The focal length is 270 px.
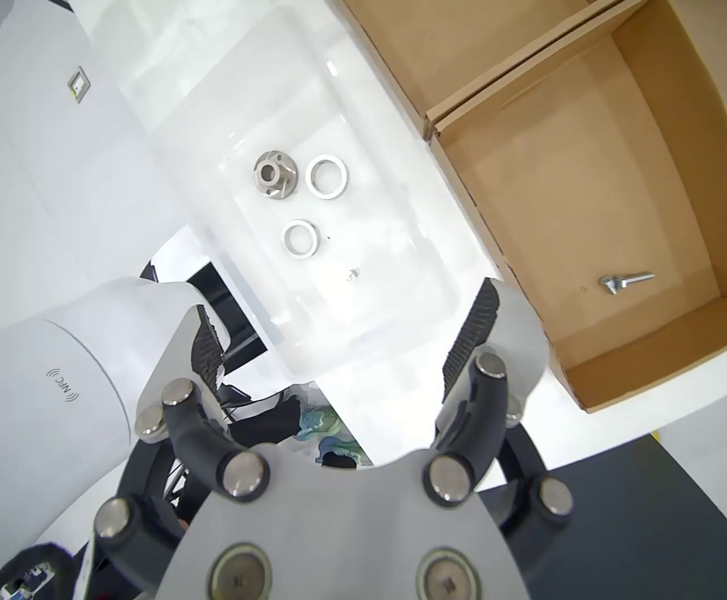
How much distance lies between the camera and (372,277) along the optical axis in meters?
0.344

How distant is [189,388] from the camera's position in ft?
0.255

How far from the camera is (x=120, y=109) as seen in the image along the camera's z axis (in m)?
1.014

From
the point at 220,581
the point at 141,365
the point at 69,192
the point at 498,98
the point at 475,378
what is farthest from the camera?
the point at 69,192

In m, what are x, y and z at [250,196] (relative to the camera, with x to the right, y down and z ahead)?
(-0.130, -0.119, 0.351)

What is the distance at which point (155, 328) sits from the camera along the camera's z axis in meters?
0.358

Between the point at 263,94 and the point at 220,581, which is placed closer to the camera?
the point at 220,581

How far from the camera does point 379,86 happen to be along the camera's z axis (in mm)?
288

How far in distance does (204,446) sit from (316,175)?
313 millimetres

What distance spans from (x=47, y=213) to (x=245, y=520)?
203.9 centimetres

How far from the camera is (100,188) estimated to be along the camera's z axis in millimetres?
1153

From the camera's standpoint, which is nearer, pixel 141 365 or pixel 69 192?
pixel 141 365

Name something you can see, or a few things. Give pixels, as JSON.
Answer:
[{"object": "ring", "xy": [302, 240]}]

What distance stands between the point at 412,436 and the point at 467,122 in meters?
0.398

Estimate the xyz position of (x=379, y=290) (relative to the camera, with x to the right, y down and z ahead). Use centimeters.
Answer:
(3.4, 0.1, 34.6)

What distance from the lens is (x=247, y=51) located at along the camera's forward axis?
305 millimetres

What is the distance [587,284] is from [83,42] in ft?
5.873

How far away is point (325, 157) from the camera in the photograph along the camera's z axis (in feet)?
1.001
